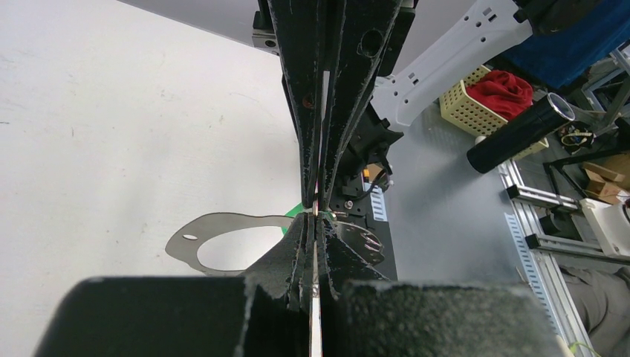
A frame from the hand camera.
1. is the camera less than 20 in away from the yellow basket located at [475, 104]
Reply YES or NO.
NO.
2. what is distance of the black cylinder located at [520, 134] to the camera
26.6 in.
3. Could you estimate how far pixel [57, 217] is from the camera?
14.1 in.
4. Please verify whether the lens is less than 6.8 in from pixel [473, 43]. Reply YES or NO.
NO.
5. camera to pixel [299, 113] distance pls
5.4 in.
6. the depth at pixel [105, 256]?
14.2 in.
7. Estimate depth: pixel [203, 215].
16.9 in.
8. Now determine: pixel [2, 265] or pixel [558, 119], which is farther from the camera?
Pixel [558, 119].
